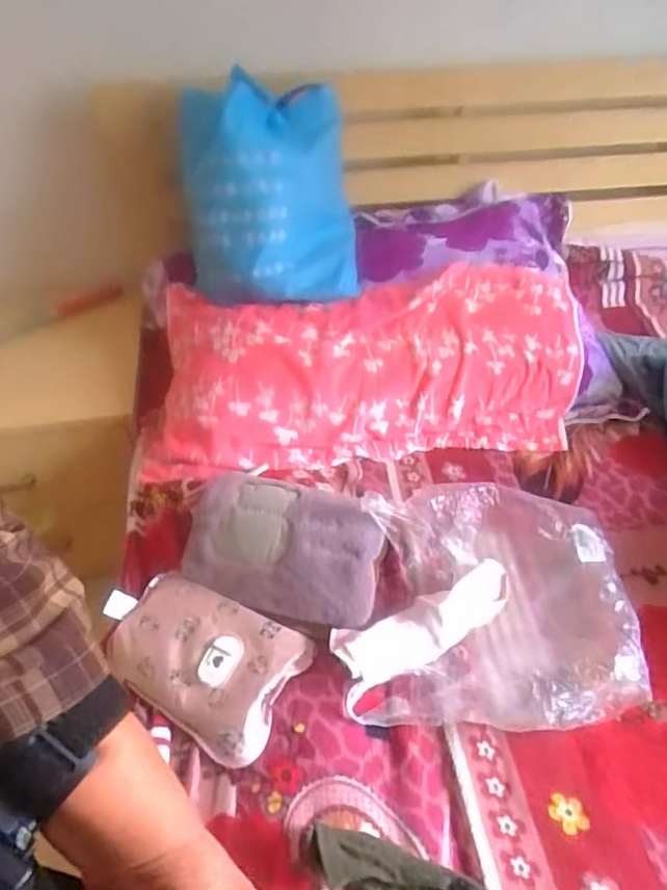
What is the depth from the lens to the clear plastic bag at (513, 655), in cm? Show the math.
Opposite edges: (347, 694), (652, 694)
Physical span across the view ≈ 36.1 cm
Span in pixels = 652 - 347 = 305 px
Focal length ≈ 630 px
Distance from the camera = focal length * physical span / span in pixels = 630 * 36.1 / 305 = 74.6 cm
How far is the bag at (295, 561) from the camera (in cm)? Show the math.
Opposite edges: (190, 530), (376, 573)
Physical span across the view ≈ 24.2 cm
Span in pixels = sqrt((376 - 190)^2 + (573 - 530)^2) = 191 px
Distance from the camera = focal length * physical span / span in pixels = 630 * 24.2 / 191 = 79.8 cm
